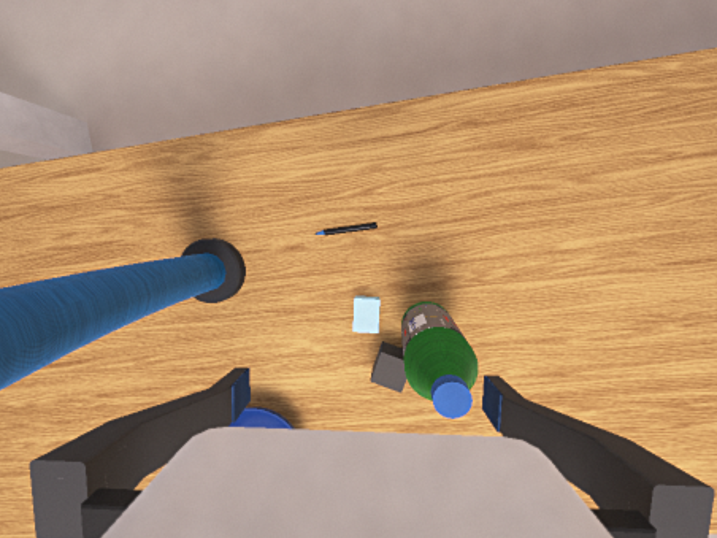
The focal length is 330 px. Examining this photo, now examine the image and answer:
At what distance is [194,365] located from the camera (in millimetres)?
496

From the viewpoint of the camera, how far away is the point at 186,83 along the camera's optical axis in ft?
4.118

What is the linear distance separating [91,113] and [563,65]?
174.2cm

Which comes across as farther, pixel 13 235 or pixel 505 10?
pixel 505 10

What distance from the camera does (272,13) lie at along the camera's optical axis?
1196 mm

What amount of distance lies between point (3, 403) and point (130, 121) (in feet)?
3.714

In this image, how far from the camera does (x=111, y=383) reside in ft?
1.685

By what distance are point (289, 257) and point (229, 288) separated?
9.1 centimetres

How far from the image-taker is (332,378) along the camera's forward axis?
1.562 feet

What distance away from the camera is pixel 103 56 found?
1.276 meters

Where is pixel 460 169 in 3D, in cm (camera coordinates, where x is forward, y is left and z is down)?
(42.6, -13.1, -12.7)

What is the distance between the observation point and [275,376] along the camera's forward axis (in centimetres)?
48.5

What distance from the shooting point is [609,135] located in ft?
1.326

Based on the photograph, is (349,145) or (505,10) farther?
(505,10)

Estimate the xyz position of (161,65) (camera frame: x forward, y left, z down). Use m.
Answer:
(1.258, 0.740, -0.757)

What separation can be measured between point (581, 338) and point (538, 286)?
9.0 centimetres

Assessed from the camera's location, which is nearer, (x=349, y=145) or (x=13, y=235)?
(x=349, y=145)
